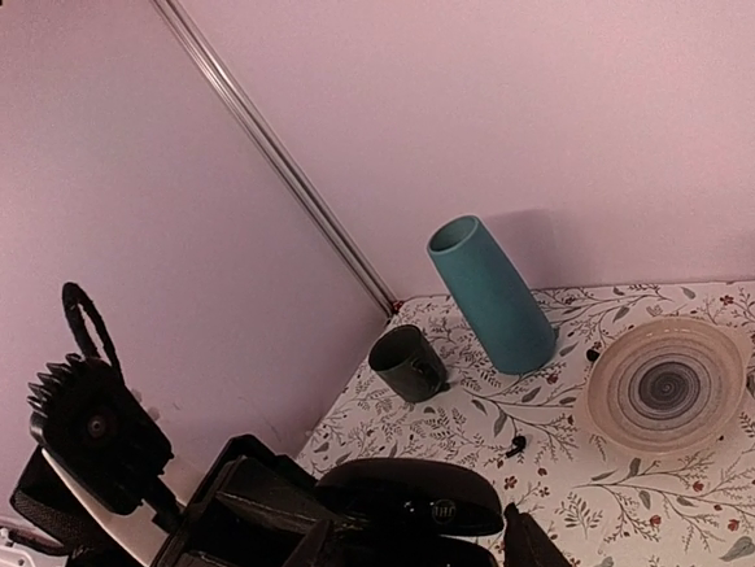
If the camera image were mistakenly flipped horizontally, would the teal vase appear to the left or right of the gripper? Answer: left
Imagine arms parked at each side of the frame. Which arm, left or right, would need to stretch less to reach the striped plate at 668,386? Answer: right
